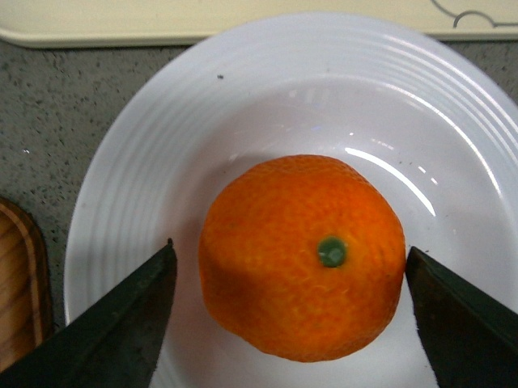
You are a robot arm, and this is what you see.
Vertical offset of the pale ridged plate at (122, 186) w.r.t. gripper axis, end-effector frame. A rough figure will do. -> 12 mm up relative to the gripper axis.
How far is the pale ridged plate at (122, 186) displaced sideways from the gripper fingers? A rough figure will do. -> That's 60 mm to the left.
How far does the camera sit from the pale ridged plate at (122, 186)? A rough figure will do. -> Depth: 119 mm.
